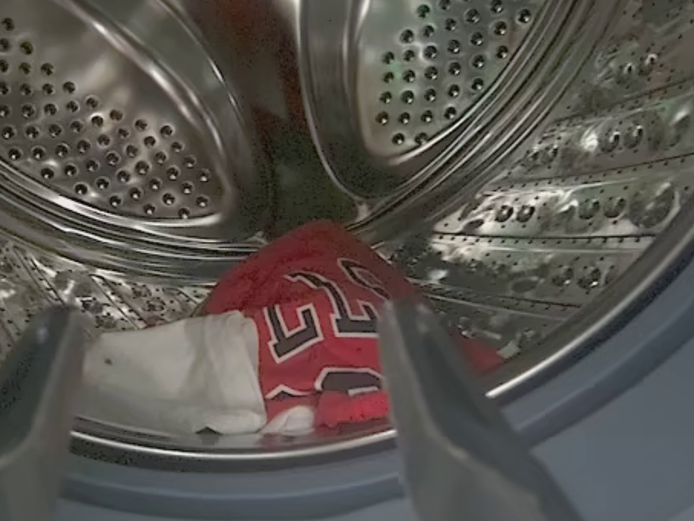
<question>Work out which of the red basketball jersey at (328, 324) and point (540, 503) is closer to the camera.</question>
<answer>point (540, 503)</answer>
<question>Work out which of the small off-white cloth at (175, 371) and point (23, 111) is closer to the camera.</question>
<answer>small off-white cloth at (175, 371)</answer>
<question>Work out which of point (389, 118) and point (130, 399) is closer to the camera.</question>
<answer>point (130, 399)</answer>
<question>Work out which of point (172, 97) and point (296, 291) is closer to the camera.</question>
<answer>point (296, 291)</answer>
<question>how far between the small off-white cloth at (175, 371) and point (172, 97)
Use inches.</question>
<answer>9.5</answer>
<question>how far is point (296, 291) from the red basketball jersey at (328, 324) in real life
Use inches.</question>
<answer>1.1</answer>
